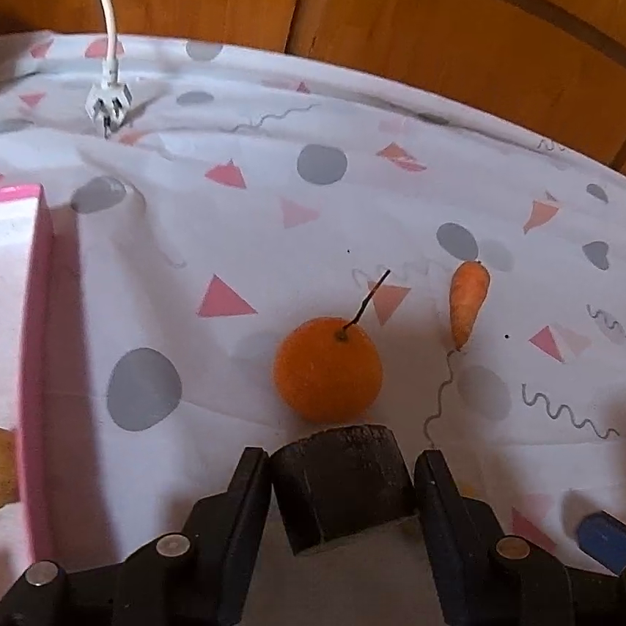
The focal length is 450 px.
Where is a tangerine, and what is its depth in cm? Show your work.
Pixel: (326, 374)
Edge pixels: (291, 333), (366, 408)
Apparent span = √((366 − 291)² + (408 − 333)²) = 106 px
Actual span ≈ 3.9 cm
Depth = focal length × actual span / apparent span = 450 × 3.9 / 106 = 16.6 cm
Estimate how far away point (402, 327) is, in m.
0.223
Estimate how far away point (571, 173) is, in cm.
40.3
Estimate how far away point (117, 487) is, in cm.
13.0
